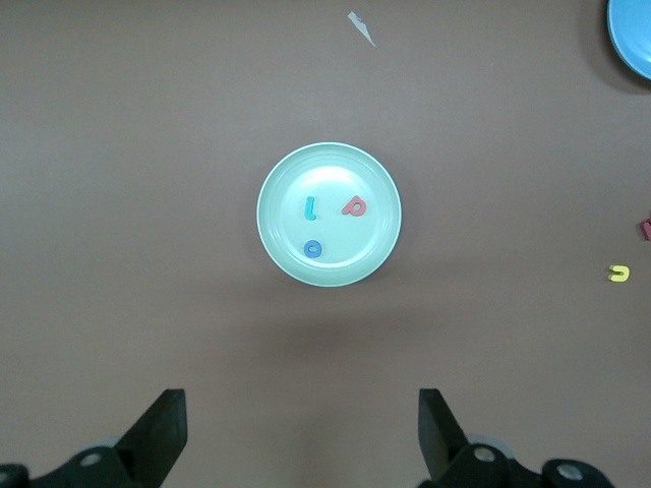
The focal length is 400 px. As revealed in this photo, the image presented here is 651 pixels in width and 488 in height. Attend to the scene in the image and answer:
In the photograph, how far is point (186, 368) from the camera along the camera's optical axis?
60.4 cm

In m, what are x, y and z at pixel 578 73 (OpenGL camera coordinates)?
(0.338, 0.237, -0.528)

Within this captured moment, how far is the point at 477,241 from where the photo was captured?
1.856 feet

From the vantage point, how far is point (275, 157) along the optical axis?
554 mm

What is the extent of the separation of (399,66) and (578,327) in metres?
0.460

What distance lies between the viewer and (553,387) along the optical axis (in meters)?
0.596

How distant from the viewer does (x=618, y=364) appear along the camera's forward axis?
1.932ft

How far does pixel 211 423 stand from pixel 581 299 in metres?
0.594

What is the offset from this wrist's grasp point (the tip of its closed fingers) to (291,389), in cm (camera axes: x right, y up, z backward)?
(-4.7, -15.6, -44.1)

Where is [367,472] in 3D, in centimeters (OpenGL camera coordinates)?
(6.2, -35.7, -62.4)

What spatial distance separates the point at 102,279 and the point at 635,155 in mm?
786

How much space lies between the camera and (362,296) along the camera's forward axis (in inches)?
22.88

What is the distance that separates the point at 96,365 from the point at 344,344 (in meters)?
0.387

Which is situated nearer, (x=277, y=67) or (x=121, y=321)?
(x=277, y=67)

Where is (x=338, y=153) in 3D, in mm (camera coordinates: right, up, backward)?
(13, 130, -536)

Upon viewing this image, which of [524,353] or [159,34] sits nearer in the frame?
[159,34]

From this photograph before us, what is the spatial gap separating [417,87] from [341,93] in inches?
4.10

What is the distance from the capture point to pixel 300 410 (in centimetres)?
61.0

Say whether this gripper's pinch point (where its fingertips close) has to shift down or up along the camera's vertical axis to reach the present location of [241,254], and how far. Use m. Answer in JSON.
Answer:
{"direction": "up", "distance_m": 0.053}

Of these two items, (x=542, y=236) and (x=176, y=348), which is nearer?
(x=542, y=236)

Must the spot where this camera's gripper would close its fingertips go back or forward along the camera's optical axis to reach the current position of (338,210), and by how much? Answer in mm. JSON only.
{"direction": "forward", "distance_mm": 393}

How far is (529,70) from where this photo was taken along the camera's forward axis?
52.9 cm

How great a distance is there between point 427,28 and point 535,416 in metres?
0.590

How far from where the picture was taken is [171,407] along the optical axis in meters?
0.135

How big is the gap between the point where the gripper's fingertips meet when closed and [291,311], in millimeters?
426
